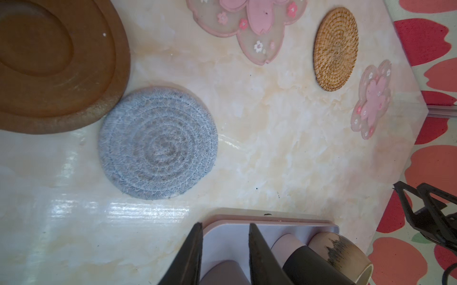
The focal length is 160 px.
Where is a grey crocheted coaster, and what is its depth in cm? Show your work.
Pixel: (157, 140)
Edge pixels: (158, 87), (158, 199)
Size in pixels = 199 - 87 = 112 px
Actual size: about 10.6 cm
Depth = focal length * actual size / size in pixels = 160 * 10.6 / 112 = 15.1 cm
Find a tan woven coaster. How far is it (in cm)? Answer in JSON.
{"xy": [337, 38], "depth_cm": 23.6}
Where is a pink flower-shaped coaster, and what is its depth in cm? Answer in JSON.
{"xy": [372, 106], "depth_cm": 34.4}
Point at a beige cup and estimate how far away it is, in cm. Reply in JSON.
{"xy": [335, 248], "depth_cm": 29.8}
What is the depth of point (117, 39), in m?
0.119
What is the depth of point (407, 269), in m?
0.540
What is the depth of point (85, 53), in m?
0.113
